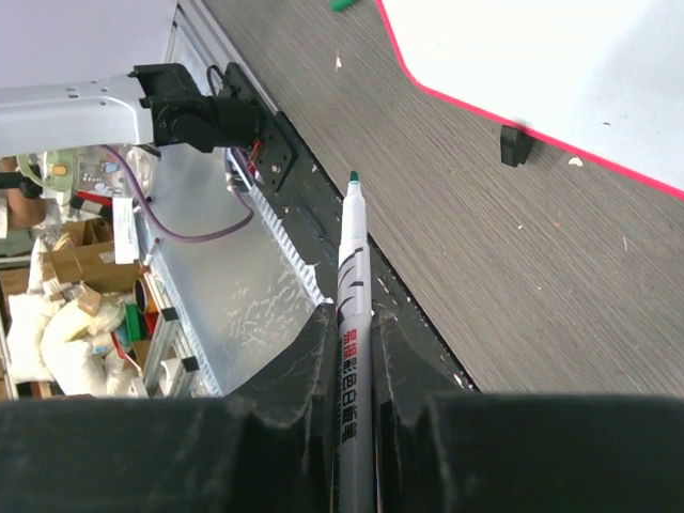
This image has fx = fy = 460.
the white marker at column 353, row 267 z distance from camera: 14.2 centimetres
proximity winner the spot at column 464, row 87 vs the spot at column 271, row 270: the spot at column 464, row 87
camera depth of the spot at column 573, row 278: 32.7 centimetres
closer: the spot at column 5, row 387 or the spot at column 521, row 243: the spot at column 521, row 243
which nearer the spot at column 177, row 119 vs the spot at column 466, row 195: the spot at column 466, row 195
